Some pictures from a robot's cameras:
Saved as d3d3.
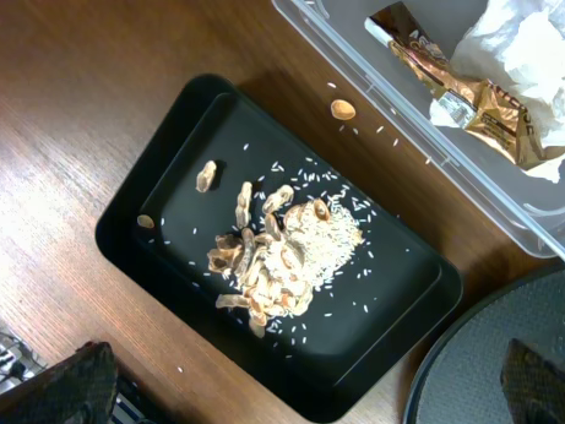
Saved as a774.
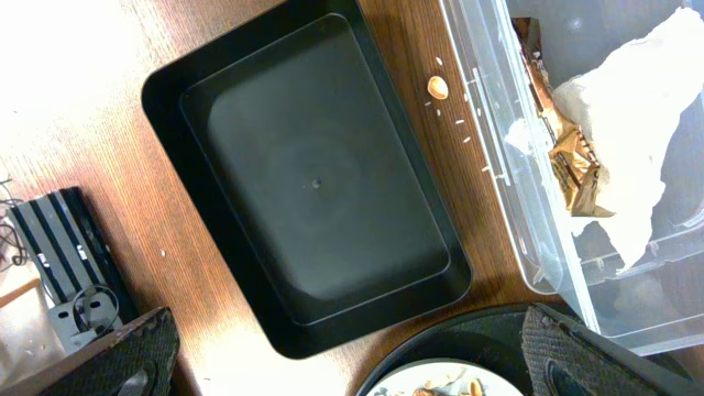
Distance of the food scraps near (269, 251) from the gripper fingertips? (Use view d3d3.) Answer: Approx. 26.4 centimeters.
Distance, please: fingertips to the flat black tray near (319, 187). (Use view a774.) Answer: Approx. 23.6 centimeters.
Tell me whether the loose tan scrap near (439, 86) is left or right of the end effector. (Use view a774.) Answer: Right.
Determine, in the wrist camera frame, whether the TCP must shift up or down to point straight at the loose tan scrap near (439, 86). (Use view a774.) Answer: Up.
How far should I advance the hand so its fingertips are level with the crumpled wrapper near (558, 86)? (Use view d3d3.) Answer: Approx. 21.8 centimeters.
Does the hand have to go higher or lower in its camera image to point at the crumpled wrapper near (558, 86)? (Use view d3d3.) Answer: Up.
